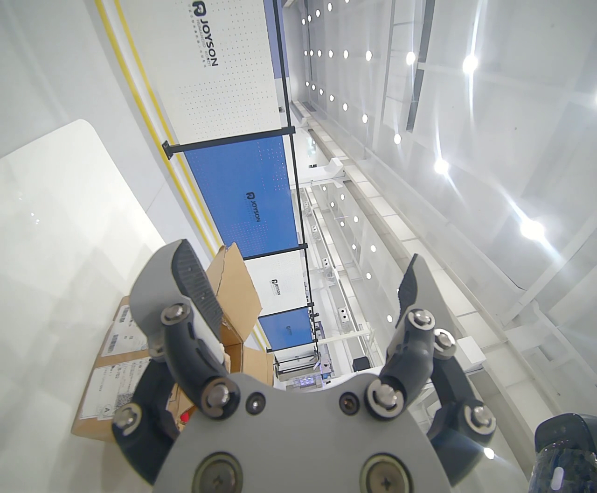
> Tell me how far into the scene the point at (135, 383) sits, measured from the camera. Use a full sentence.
Relative to the camera, the point at (135, 383) sits at a depth of 31.5 centimeters.
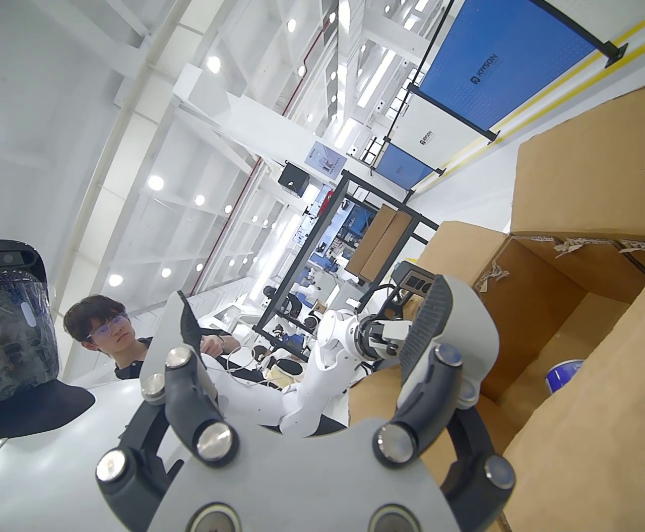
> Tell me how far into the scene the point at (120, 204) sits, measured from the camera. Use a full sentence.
Relative to the camera, the point at (120, 204) sits at a depth of 355.5 centimeters.
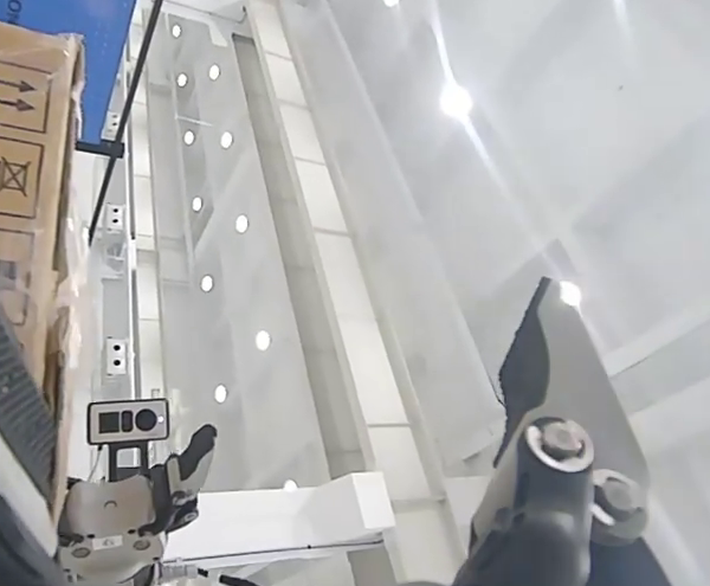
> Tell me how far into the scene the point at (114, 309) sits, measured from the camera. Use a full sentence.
Relative to the camera, the point at (114, 309) sits at a depth of 938.0 centimeters.
